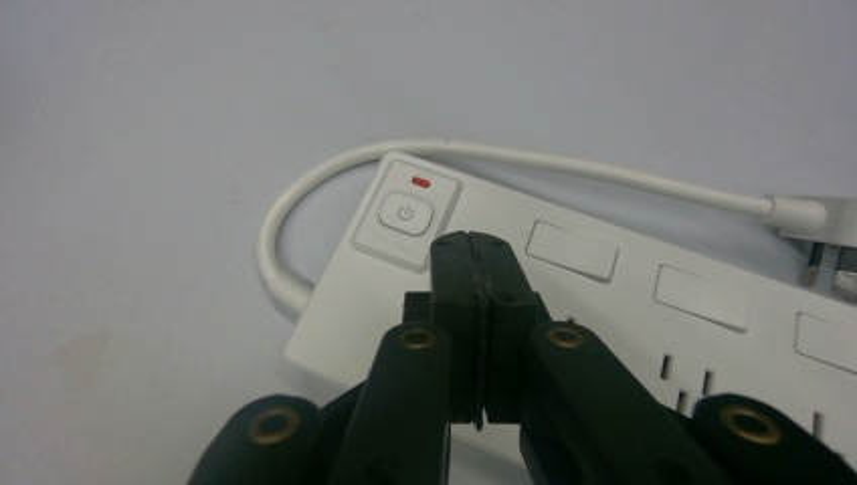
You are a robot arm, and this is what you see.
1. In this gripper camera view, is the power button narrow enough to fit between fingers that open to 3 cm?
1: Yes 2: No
1
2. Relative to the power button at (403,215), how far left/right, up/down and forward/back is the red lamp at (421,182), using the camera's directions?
right: 0.6 cm; up: 1.2 cm; forward: 0.5 cm
